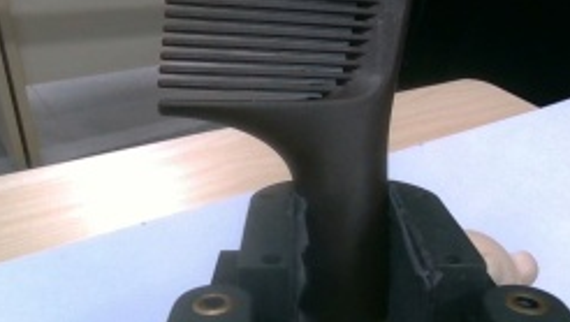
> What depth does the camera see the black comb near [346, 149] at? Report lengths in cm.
8.2 cm
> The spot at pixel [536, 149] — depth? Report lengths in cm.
36.2 cm
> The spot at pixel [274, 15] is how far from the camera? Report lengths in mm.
84 mm
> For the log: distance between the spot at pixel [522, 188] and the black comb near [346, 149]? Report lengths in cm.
27.5 cm
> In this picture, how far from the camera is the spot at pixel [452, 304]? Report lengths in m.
0.071 m
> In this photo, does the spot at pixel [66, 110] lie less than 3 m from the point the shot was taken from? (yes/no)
yes
